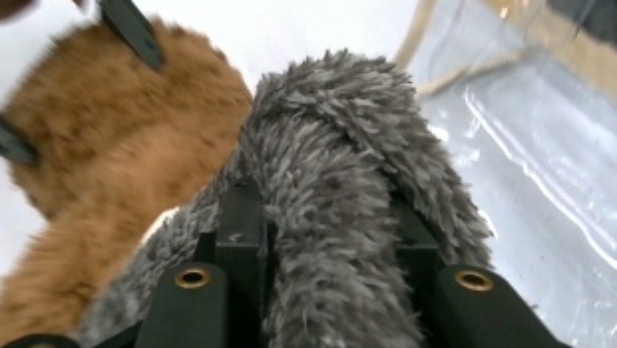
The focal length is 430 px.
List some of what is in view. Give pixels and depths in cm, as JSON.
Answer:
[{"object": "grey cloth", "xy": [351, 128], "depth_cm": 9.1}]

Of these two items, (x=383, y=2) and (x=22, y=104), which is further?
(x=383, y=2)

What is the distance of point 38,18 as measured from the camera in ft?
1.269

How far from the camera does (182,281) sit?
6.9 centimetres

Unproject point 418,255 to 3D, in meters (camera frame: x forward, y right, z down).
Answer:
(0.077, 0.019, 0.014)

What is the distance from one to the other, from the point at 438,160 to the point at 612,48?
410 mm

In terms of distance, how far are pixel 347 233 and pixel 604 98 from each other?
0.385m

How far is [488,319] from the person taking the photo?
0.063 metres

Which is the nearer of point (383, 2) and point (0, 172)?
point (0, 172)

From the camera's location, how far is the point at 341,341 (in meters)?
0.063

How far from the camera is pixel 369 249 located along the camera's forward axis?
0.074 m

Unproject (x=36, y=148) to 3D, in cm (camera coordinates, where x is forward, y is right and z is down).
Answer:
(18.0, -12.1, -1.2)

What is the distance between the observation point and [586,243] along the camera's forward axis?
292 mm

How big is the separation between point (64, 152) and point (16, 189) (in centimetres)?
14.0

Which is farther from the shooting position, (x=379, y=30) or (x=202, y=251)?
(x=379, y=30)

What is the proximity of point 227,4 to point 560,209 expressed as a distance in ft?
1.087

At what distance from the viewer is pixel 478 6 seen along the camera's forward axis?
0.445 meters

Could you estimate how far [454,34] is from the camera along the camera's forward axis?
41.5 centimetres
